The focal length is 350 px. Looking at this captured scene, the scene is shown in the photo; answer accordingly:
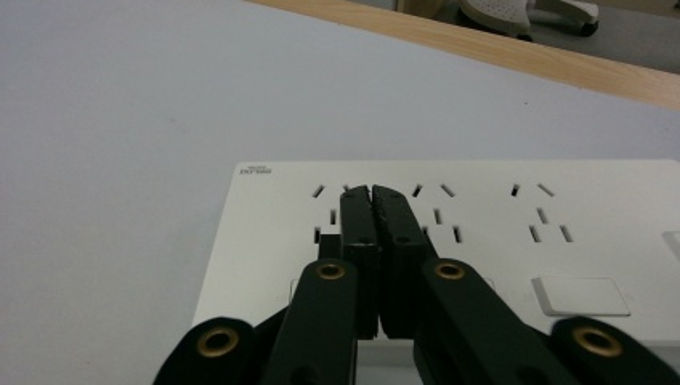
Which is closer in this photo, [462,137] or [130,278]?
[130,278]

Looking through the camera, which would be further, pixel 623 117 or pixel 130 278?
pixel 623 117

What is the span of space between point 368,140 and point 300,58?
11.0cm

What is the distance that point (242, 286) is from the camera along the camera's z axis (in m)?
0.128

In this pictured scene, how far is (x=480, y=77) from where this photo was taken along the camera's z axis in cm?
25.6

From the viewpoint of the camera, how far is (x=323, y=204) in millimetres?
151

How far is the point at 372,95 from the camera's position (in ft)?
0.803

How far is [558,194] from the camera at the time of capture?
0.497ft

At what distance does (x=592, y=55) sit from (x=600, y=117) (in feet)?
5.153

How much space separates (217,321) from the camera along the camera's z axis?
0.062 meters

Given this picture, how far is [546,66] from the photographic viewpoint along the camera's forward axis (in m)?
0.301

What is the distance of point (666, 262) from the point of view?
13.0 cm

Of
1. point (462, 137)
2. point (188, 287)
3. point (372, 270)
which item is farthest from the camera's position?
point (462, 137)

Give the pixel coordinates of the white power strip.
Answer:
(496,241)

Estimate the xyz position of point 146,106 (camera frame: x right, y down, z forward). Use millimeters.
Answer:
(-134, -59, 241)

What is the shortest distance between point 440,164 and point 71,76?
0.286 m

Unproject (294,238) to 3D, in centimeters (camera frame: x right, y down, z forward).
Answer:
(-1.8, 1.9, 14.1)
